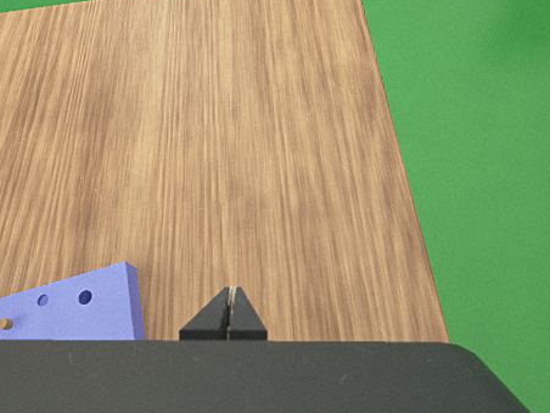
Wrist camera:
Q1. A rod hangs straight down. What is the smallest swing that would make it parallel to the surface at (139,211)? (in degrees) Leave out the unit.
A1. 90

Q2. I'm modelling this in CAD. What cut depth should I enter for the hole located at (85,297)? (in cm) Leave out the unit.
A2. 1.1

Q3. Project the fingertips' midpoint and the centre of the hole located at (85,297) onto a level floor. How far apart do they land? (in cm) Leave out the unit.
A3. 12.0

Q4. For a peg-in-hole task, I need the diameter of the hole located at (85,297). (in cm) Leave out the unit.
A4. 1.0

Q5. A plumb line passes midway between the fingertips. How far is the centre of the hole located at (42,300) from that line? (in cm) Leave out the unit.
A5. 15.0

